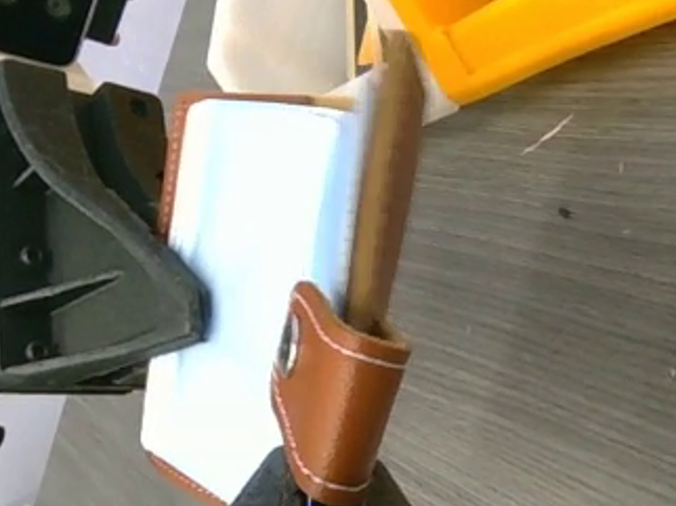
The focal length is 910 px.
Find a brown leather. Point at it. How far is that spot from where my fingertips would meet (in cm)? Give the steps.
Where the fingertips would meet: at (324, 473), depth ≈ 14.9 cm
Brown leather: at (341, 366), depth ≈ 11.5 cm
Ahead = object depth - fingertip depth = 11.5 - 14.9 = -3.4 cm
Right of the fingertips ≈ 0.3 cm
Down from the fingertips ≈ -1.7 cm
Straight-line distance = √(ahead² + right² + down²) = √((-3.4)² + 0.3² + (-1.7)²) = 3.8 cm
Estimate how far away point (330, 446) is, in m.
0.117
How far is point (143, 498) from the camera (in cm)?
56.7
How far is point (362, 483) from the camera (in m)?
0.120
